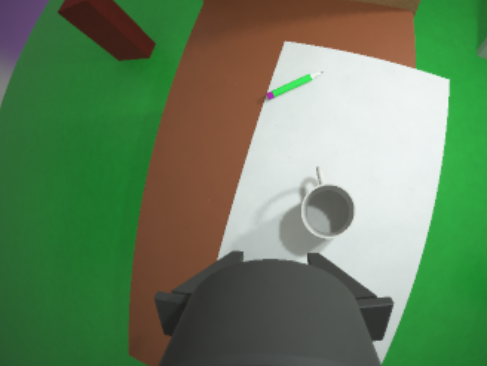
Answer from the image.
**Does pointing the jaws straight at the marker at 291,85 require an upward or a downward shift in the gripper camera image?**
up

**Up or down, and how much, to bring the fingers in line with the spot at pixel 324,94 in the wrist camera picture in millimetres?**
up by 141

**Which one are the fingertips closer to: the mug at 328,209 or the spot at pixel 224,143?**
mug at 328,209

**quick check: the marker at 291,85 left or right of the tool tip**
right

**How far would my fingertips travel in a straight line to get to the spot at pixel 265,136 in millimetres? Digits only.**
404

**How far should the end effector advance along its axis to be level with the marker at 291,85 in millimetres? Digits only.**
413

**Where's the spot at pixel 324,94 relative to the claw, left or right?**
right

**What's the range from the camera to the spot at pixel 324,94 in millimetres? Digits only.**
547

